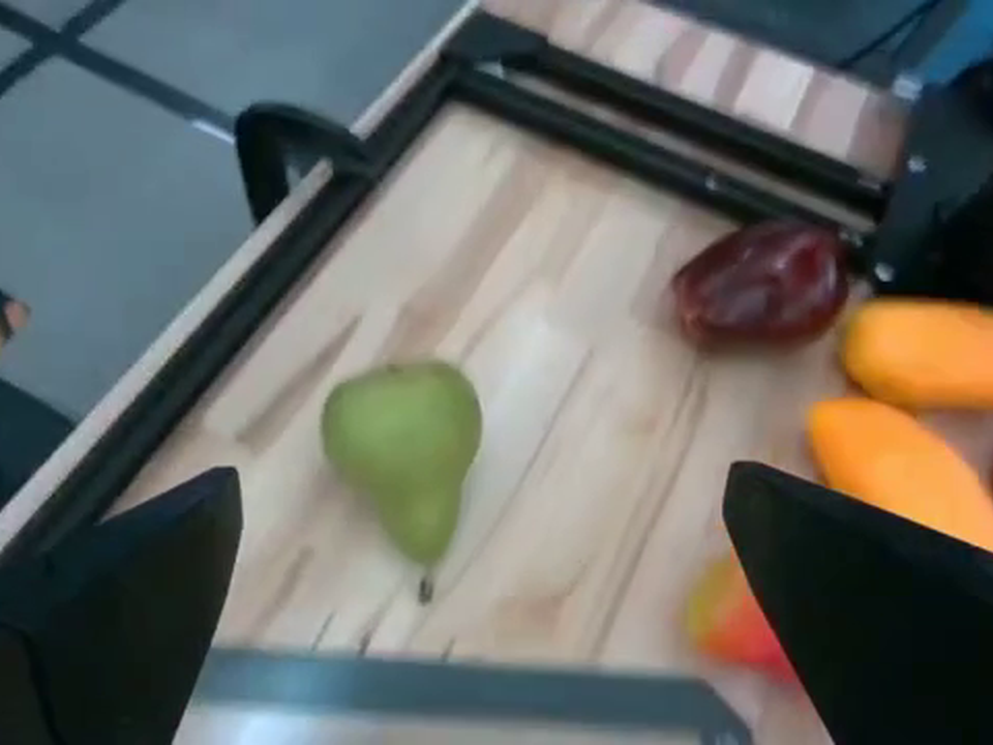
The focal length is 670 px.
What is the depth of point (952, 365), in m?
0.355
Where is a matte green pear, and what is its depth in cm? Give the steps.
Position in the image: (404, 410)
Endpoints: (363, 493), (476, 402)
Size in pixels = √((476 − 363)² + (493 − 402)²) = 145 px
True size ≈ 6.8 cm
Depth = focal length × true size / size in pixels = 670 × 6.8 / 145 = 31.4 cm
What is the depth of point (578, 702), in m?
0.306
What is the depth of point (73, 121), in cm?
158.6
